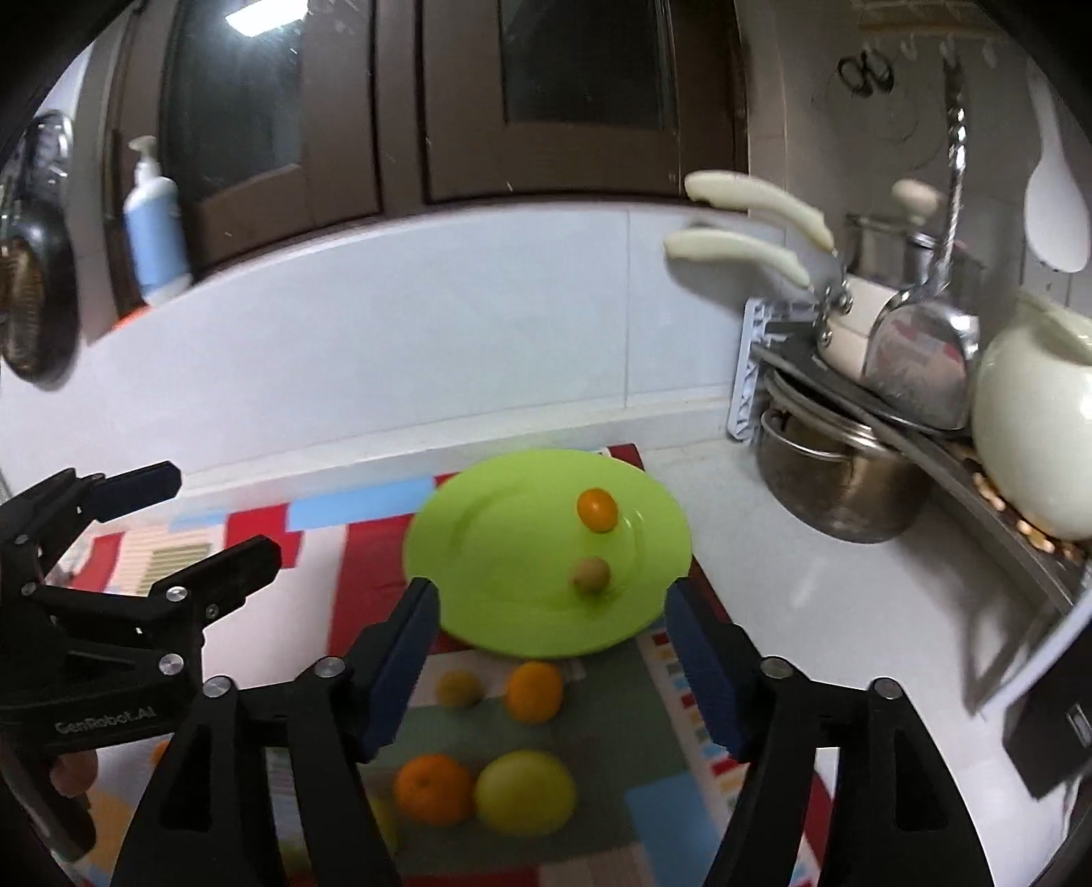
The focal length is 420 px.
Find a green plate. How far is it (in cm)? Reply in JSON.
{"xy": [498, 537], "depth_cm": 34.0}
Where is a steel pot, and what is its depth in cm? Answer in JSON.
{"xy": [824, 463], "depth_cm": 29.5}
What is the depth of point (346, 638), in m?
0.262
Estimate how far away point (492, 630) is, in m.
0.257
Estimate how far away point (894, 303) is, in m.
0.212
